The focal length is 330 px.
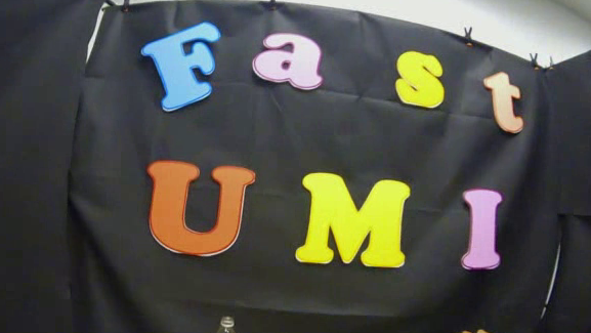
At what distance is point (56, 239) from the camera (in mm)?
709

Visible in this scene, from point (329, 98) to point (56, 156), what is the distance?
31.95 inches

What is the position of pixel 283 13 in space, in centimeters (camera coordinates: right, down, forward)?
(-1.6, -60.2, 102.2)

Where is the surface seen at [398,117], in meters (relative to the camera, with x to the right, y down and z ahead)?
(0.317, -0.175, 0.956)

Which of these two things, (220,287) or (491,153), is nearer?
(220,287)

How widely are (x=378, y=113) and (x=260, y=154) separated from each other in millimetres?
382

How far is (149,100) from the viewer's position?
0.907 meters

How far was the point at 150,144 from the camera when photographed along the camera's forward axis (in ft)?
2.878

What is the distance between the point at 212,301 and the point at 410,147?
2.495 feet

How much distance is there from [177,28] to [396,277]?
1.126 m

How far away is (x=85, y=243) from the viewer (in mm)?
778

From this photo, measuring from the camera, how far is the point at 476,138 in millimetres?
923

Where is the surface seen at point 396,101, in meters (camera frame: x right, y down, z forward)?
(0.319, -0.232, 0.971)

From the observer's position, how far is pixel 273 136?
0.927 metres

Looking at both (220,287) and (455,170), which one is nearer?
(220,287)

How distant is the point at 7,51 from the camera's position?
21.92 inches

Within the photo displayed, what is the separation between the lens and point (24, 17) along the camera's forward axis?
586 mm

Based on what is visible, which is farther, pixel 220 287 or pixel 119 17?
pixel 119 17

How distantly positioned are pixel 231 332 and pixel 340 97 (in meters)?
0.781

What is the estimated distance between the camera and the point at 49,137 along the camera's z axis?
716 millimetres

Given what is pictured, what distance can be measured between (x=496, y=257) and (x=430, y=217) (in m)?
0.276
